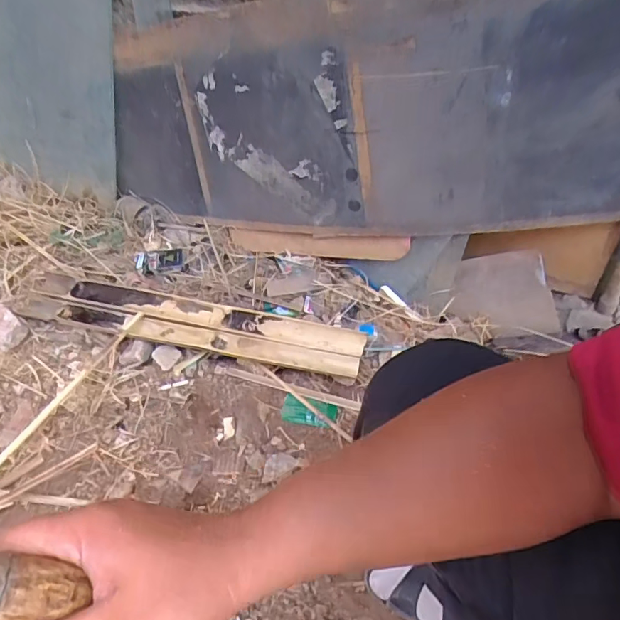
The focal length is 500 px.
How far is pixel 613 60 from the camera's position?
2.576ft

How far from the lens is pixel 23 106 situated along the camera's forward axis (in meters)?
1.353

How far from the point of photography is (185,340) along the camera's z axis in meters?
1.002

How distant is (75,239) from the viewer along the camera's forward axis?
4.051 feet

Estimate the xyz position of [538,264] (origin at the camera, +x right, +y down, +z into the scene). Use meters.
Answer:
(0.457, -0.090, 0.997)

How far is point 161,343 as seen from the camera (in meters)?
1.008

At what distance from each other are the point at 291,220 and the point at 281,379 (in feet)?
1.146

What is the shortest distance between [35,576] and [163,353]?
0.802 meters

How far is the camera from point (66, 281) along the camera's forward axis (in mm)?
1117

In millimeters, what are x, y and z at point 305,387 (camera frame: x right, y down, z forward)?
(-9, 148, 958)

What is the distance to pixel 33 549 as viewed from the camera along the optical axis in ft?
0.777

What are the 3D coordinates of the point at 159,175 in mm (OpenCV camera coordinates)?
(-371, -331, 1230)

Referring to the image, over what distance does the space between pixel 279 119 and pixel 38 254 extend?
0.720 meters

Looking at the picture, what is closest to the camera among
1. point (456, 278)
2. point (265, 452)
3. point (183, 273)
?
point (265, 452)

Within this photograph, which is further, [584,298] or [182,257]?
[182,257]

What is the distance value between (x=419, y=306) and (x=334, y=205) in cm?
27.5

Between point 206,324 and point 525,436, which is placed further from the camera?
point 206,324

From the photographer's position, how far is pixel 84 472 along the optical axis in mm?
851

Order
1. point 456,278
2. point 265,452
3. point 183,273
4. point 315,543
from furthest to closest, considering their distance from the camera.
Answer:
point 183,273, point 456,278, point 265,452, point 315,543

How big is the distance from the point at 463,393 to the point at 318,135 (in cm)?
71.3

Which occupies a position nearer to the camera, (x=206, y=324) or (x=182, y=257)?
(x=206, y=324)

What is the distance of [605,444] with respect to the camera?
0.286 meters

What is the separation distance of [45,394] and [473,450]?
930 millimetres
